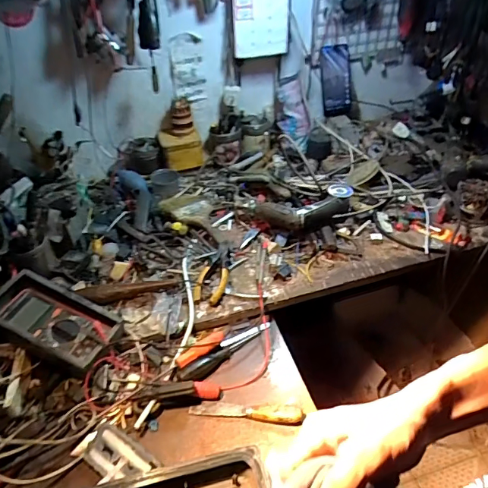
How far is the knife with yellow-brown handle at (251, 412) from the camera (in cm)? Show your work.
Endpoints: (188, 412), (305, 414)
Physical span ≈ 16.8 cm
Span in the image = √((305 − 188)² + (414 − 412)²) = 117 px
Focal length ≈ 440 px
Depth = focal length × physical span ÷ span in the image = 440 × 16.8 ÷ 117 = 63.2 cm
